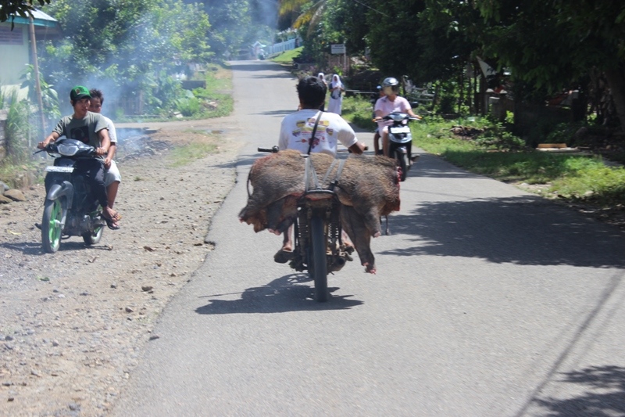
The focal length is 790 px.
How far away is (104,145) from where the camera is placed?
8.83 metres

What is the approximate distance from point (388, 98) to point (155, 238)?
222 inches

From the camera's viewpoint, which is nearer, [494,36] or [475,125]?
[494,36]

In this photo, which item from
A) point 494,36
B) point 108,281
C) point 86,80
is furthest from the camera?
point 86,80

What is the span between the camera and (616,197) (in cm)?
1124

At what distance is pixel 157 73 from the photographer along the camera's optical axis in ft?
106

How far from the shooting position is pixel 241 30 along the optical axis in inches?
2648

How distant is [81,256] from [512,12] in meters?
7.52

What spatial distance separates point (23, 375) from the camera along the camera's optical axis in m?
4.89

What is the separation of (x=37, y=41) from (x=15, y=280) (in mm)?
20673

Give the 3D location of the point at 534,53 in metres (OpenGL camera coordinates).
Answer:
(3.05, 2.12, -10.88)

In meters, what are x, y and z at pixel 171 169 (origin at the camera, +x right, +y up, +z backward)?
(-2.95, 0.82, -16.58)

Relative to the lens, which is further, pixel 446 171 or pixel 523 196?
pixel 446 171

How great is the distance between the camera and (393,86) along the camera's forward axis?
43.8ft

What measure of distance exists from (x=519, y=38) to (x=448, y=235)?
142 inches

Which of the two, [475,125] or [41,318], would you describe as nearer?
[41,318]

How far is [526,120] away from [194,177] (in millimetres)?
11018

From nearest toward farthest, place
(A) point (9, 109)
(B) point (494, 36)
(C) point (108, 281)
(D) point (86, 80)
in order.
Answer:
(C) point (108, 281)
(B) point (494, 36)
(A) point (9, 109)
(D) point (86, 80)

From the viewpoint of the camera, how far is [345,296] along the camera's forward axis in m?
6.54

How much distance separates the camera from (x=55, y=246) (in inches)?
336

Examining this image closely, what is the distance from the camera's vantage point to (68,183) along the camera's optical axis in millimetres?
8633

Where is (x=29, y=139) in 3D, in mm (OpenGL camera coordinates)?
(-5463, 1326, -15312)

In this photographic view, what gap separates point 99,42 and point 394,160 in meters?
23.4
